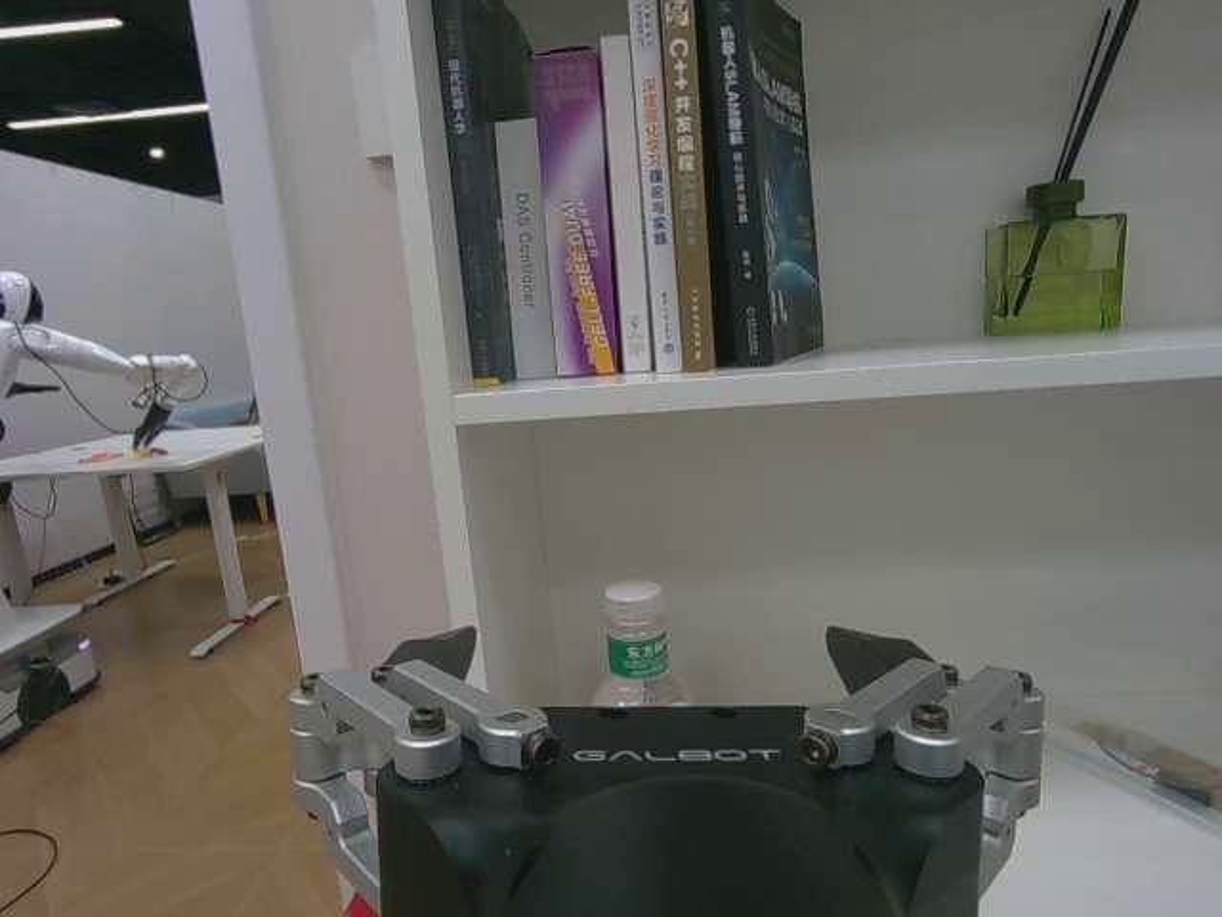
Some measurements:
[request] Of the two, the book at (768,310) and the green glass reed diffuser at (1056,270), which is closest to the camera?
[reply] book
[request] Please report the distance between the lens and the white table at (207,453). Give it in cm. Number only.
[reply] 294.3
